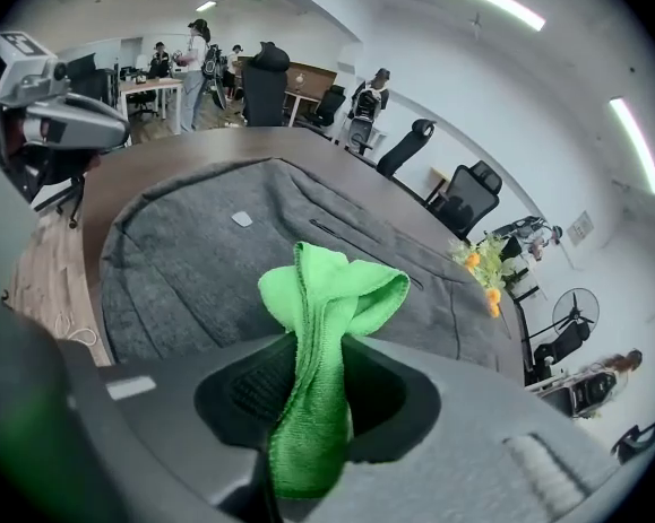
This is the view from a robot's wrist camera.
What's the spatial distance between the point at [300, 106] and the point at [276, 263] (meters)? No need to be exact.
about 4.11 meters
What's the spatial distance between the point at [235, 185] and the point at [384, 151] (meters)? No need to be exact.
about 3.48 meters
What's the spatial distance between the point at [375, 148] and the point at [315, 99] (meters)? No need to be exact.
about 1.59 meters
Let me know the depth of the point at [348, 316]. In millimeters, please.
about 101 millimeters
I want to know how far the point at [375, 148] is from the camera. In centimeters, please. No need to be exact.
about 287 centimeters
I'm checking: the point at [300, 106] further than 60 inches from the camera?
yes
